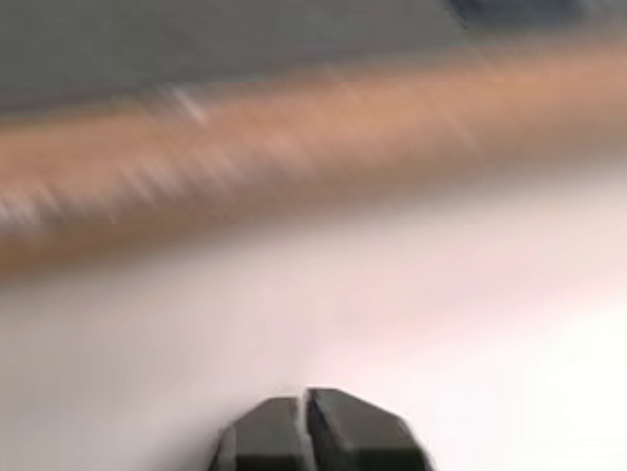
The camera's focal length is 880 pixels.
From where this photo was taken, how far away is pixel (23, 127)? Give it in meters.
0.084 m, roughly.

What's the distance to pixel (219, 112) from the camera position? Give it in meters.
0.093 m or so.

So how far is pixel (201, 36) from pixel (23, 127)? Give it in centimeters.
Somewhere around 2.2 cm.

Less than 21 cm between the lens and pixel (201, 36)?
Yes

